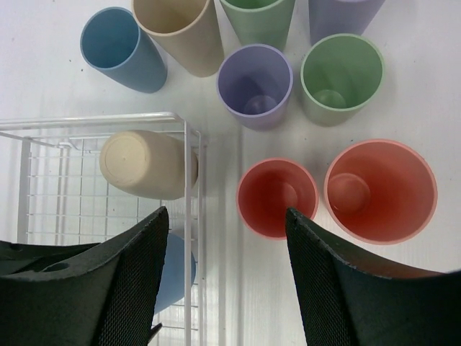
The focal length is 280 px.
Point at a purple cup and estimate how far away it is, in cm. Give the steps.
Position in the image: (332, 17)
Edge pixels: (310, 22), (370, 22)
Size in pixels = 370 - 310 = 60 px
Real size ≈ 6.5 cm
Distance = focal length × real size / size in pixels = 280 × 6.5 / 60 = 30.3 cm
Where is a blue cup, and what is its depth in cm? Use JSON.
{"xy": [116, 47], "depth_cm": 37.0}
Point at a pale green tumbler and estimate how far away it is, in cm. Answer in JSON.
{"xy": [343, 66], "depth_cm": 31.9}
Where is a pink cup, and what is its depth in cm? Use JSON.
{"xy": [379, 187], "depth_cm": 31.6}
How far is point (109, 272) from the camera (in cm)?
7.6
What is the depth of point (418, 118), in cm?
34.7
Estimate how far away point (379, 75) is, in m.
0.266
